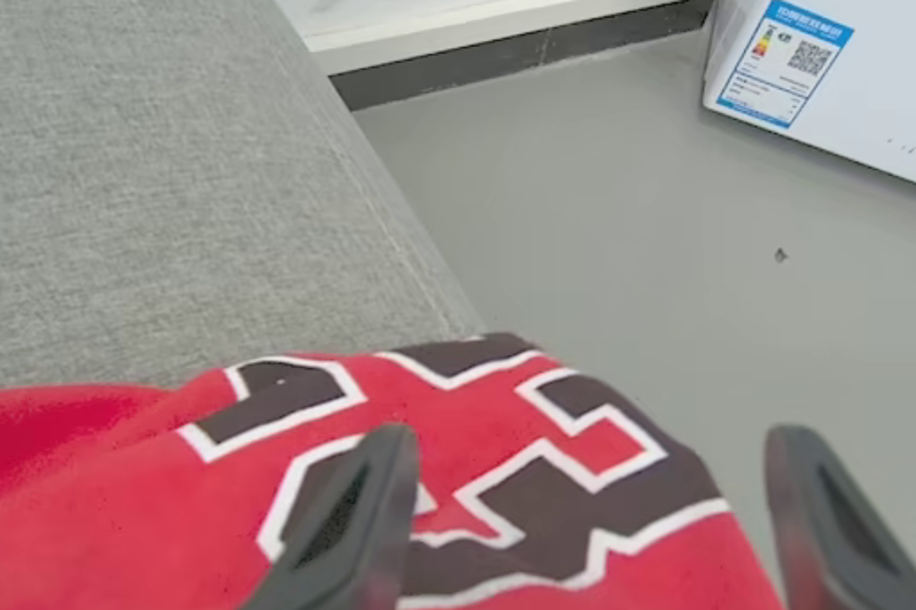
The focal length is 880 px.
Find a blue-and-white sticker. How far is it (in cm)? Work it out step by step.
Location: (787, 61)
Endpoints: (750, 121), (813, 13)
Apparent span = sqrt((813 - 750)^2 + (121 - 13)^2) = 125 px
Physical span ≈ 12.3 cm
Distance from the camera = focal length * physical span / apparent span = 880 * 12.3 / 125 = 86.6 cm
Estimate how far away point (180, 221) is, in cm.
20.0
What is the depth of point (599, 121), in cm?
87.3
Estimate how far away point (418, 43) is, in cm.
67.3
